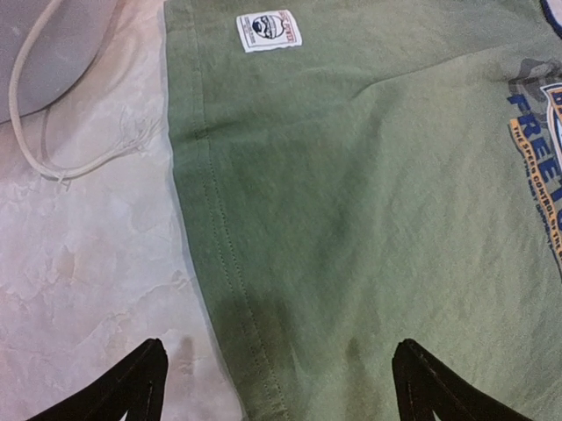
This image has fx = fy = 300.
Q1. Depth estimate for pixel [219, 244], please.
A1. 0.156 metres

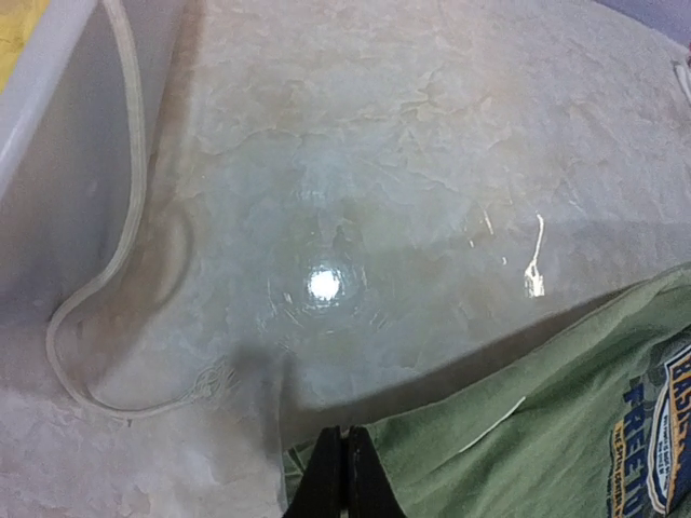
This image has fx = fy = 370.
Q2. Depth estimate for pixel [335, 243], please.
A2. 0.213 metres

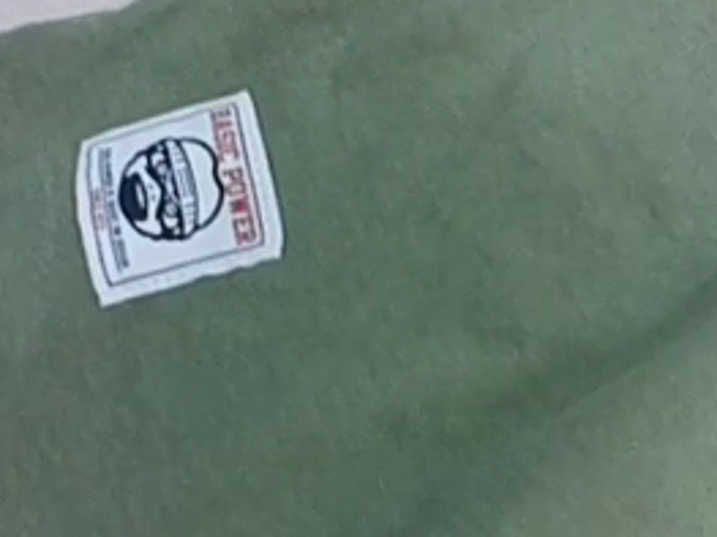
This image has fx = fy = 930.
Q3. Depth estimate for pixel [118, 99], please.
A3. 0.205 metres

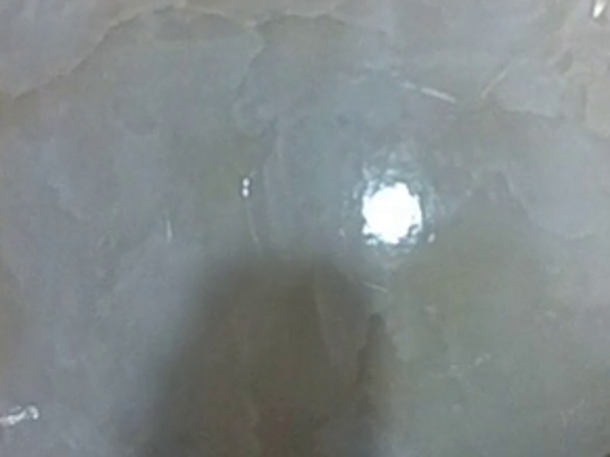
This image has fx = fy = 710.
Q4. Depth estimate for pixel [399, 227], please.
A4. 0.141 metres

